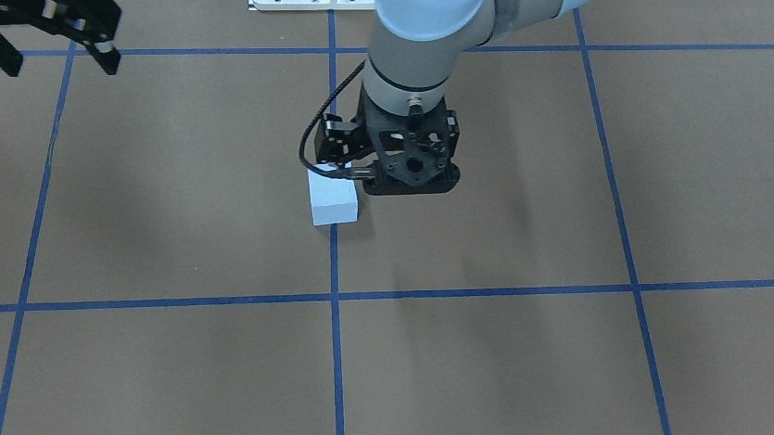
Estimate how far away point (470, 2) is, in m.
0.45
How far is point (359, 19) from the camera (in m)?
1.02
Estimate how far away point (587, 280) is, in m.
0.86
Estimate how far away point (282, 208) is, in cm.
88.3
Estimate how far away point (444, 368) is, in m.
0.80
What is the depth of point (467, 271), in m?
0.86
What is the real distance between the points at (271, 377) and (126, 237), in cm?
27.3
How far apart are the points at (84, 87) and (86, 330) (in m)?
0.37
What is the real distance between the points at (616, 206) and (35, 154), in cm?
82.4
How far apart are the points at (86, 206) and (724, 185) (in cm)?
90.5
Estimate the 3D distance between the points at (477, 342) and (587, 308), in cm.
15.7
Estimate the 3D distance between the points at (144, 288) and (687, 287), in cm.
71.9
